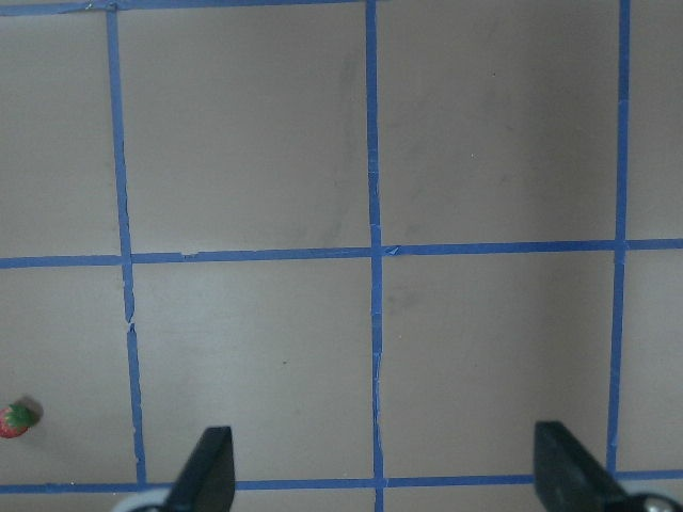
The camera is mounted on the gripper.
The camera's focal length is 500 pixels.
Operator: what depth is the point at (241, 112) at
Robot: 46.5 cm
Operator: Checking: how far is the point at (401, 30) from the point at (614, 166)?
Robot: 23.8 cm
Operator: What's the length of the vector from the point at (362, 187) to the point at (665, 298)?
Robot: 31.7 cm
Operator: From where this photo was taken, how far away is the point at (163, 217)?
Robot: 47.6 cm
Operator: Please tell me the depth of the point at (401, 30) as seen from the camera.
Robot: 45.6 cm
Operator: Estimate depth: the point at (614, 166).
Robot: 47.0 cm
Operator: In this picture, how far from the camera is the point at (665, 298)?
Robot: 48.4 cm
Operator: For the log: distance between the point at (213, 200) and the point at (241, 112)?
Robot: 8.6 cm
